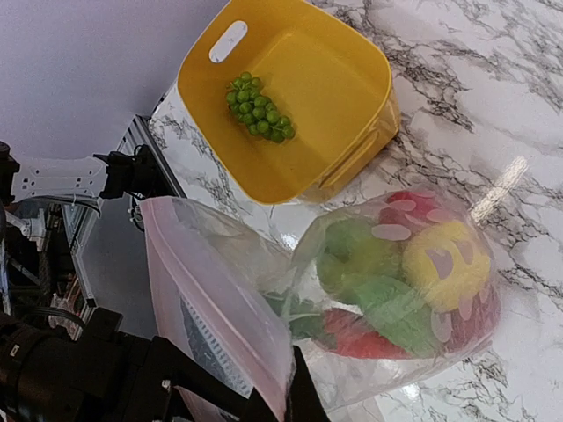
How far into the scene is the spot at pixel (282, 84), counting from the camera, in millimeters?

About 451 mm.

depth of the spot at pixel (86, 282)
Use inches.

The depth is 32.1 in.

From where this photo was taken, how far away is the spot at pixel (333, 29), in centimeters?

Roughly 30.9 cm.

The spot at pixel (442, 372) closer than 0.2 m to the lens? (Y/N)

N

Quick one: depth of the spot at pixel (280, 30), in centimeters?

Close to 44.4 cm.

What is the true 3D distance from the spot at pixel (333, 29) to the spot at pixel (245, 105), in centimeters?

About 17.8 cm, straight-line.

